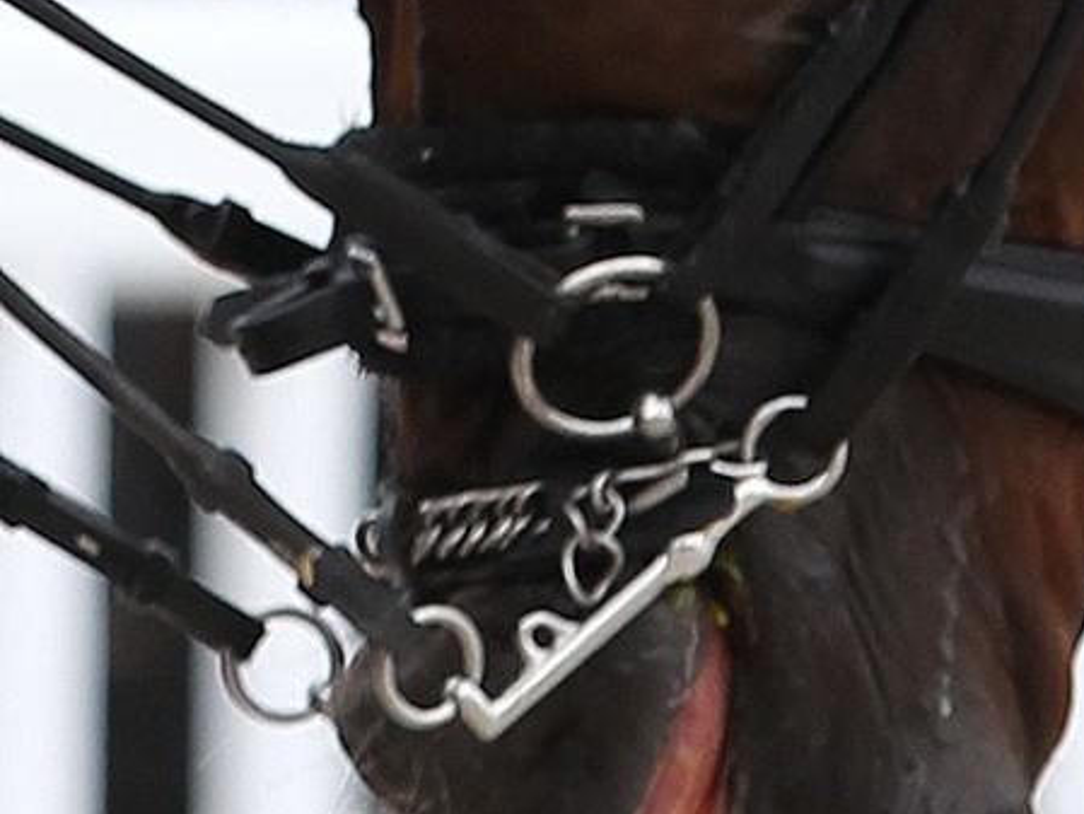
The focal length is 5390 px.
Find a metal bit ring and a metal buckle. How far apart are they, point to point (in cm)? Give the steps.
Metal bit ring: at (602, 291), depth ≈ 138.1 cm
Metal buckle: at (380, 298), depth ≈ 140.2 cm
Offset in the image plane ≈ 5.8 cm
Depth offset = 140.2 - 138.1 = 2.1 cm
Distance = √(offset in the image plane² + depth offset²) = √(5.8² + 2.1²) = 6.2 cm
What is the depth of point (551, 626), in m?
1.380
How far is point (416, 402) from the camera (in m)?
1.428
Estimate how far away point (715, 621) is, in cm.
140.3
